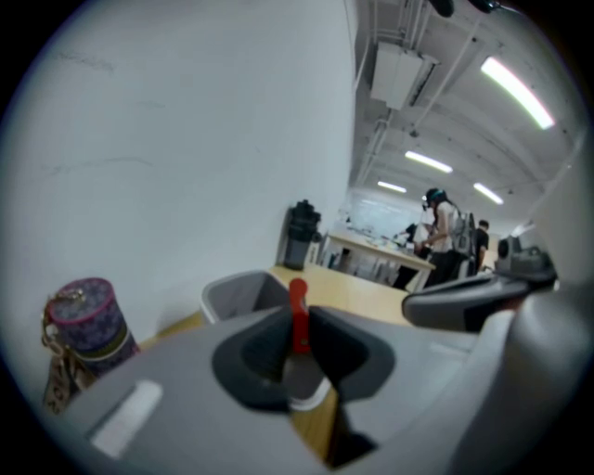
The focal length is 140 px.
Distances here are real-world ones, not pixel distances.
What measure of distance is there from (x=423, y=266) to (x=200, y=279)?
4.538ft

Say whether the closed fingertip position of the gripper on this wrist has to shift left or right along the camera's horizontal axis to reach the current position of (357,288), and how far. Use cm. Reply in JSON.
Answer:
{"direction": "right", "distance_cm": 15.8}

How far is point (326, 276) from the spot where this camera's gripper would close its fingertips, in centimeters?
31.2

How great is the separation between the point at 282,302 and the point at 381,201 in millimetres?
5404

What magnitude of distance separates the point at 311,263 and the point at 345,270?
240.2 cm

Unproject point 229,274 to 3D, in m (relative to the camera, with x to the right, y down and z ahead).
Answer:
(-0.117, 0.062, 0.219)

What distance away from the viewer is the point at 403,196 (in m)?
4.140

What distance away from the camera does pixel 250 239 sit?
25.2 cm

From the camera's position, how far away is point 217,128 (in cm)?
12.1

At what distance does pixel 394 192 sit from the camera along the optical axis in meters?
4.210

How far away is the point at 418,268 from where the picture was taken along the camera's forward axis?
0.925 m

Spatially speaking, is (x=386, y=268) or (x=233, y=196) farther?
(x=386, y=268)

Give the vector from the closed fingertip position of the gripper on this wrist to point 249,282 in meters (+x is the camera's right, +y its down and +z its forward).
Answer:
(-0.065, -0.001, 0.042)

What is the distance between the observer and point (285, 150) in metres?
0.272

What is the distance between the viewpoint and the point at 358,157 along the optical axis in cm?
358.3

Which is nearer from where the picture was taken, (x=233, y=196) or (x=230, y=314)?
(x=230, y=314)

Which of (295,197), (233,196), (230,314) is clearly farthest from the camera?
(295,197)

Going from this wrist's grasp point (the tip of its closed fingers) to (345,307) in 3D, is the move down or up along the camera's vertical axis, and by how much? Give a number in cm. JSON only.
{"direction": "down", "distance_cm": 9.6}

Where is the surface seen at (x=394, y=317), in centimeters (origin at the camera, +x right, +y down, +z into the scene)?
(21.6, 18.1, 25.2)

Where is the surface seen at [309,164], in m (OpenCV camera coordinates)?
(0.037, -0.245, 0.437)

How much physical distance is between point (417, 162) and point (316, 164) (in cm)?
461.8

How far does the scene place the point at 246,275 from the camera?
147 millimetres

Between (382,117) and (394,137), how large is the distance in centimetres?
121.6

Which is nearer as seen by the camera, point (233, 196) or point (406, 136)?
point (233, 196)

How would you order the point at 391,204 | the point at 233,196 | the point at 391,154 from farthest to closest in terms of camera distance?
1. the point at 391,204
2. the point at 391,154
3. the point at 233,196

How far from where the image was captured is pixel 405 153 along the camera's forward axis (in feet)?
9.591

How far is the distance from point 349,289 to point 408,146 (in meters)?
4.236
